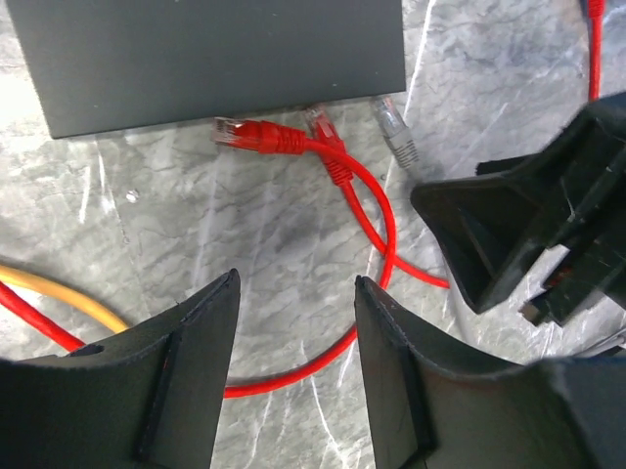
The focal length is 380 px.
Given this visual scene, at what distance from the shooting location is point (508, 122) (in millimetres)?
268

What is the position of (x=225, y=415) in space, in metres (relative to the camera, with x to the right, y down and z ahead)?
(-0.050, 0.104, 0.220)

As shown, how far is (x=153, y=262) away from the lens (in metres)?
0.182

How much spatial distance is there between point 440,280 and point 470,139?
0.325 ft

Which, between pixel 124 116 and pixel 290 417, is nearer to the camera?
pixel 124 116

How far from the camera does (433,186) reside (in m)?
0.202

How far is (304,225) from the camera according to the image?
21.4 centimetres

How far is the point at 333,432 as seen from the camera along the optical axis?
26.1cm

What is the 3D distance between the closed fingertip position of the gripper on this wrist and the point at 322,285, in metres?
0.081

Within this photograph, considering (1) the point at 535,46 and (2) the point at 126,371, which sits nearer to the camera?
(2) the point at 126,371

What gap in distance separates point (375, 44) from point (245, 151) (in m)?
0.080

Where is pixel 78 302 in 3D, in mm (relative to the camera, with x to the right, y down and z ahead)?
(-102, 29, 166)

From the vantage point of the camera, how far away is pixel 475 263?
0.191 meters

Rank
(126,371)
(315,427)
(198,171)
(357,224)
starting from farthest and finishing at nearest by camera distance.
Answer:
(315,427) → (357,224) → (198,171) → (126,371)

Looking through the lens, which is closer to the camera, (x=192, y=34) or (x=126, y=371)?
(x=126, y=371)

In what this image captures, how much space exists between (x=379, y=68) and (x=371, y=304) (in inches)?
4.94

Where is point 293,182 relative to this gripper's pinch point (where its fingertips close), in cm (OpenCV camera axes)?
(-0.4, -4.7, 5.6)

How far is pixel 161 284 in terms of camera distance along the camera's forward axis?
187 millimetres

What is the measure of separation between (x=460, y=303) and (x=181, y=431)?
0.810ft

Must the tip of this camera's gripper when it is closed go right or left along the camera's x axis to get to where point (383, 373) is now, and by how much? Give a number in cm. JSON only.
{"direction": "right", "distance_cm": 2.3}

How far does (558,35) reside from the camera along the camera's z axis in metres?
0.271

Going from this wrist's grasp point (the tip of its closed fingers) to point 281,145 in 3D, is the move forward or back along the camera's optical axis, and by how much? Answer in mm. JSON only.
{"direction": "forward", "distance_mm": 29}

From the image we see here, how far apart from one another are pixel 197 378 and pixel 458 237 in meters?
0.149

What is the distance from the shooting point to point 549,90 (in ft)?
0.916

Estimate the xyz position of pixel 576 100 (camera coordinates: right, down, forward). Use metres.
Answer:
(0.207, -0.107, 0.296)

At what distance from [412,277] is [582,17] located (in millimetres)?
229

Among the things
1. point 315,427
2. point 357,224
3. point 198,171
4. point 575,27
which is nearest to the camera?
point 198,171
